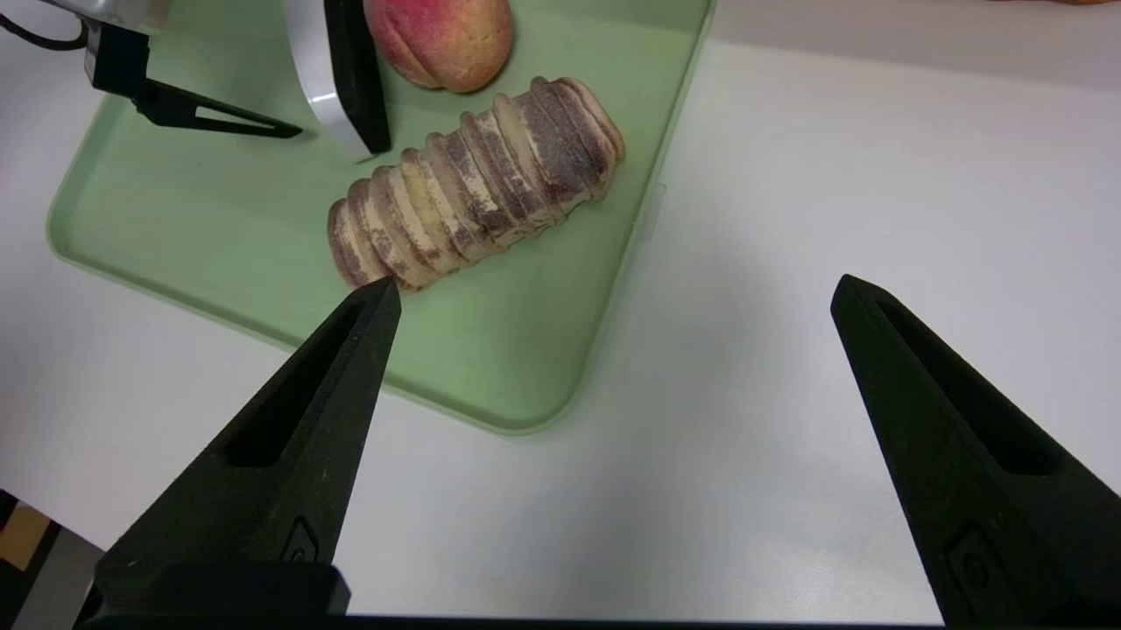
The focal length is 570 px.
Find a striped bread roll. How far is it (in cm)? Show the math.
Pixel: (496, 180)
Opposite edges: (336, 265), (608, 116)
Apparent size = √((608 - 336)² + (265 - 116)²) = 310 px
Physical size ≈ 14.8 cm
Depth = focal length × physical size / apparent size = 570 × 14.8 / 310 = 27.2 cm
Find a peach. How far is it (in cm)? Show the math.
Pixel: (441, 38)
Opposite edges: (377, 46), (511, 46)
Apparent size = 511 - 377 = 134 px
Physical size ≈ 6.7 cm
Depth = focal length × physical size / apparent size = 570 × 6.7 / 134 = 28.5 cm
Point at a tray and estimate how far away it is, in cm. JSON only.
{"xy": [188, 211], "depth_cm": 35.3}
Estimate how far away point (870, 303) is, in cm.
10.2
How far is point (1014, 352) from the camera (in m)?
0.229
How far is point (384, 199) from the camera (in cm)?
26.6
